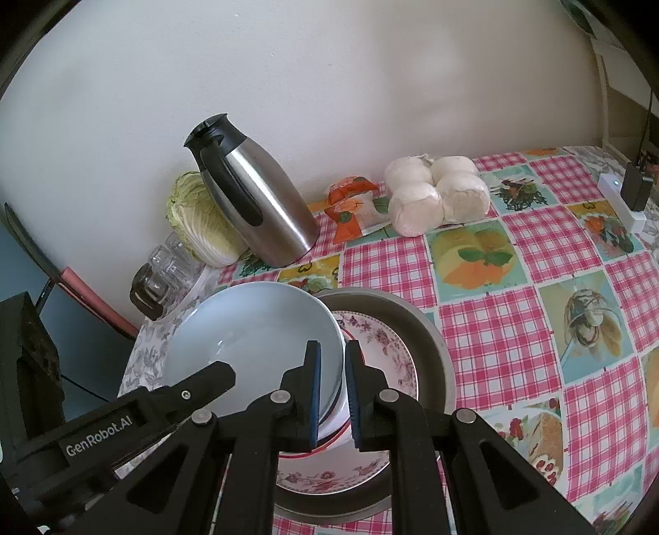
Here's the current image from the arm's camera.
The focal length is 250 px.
depth from camera for point (438,293)
Report lengths in mm.
Answer: 274 mm
Between point (244,329) and point (487,140), what's the distance in mm?
Answer: 541 mm
Tell me which of point (487,140) and point (244,329) sits nearer to the lens.
Answer: Point (244,329)
Camera-to-point (415,151) range in mm?
Answer: 433 mm
How far is point (150,294) located from point (411,404) in mm?
Answer: 659 mm
Can you measure point (415,151) to point (438,293) in mm?
Answer: 320 mm
